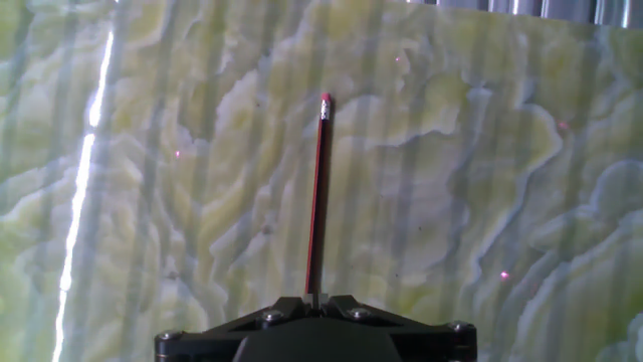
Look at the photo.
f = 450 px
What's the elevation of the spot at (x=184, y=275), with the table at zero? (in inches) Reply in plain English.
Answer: It's 0.0 inches up.
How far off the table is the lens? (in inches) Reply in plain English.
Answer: It's 13.7 inches up.
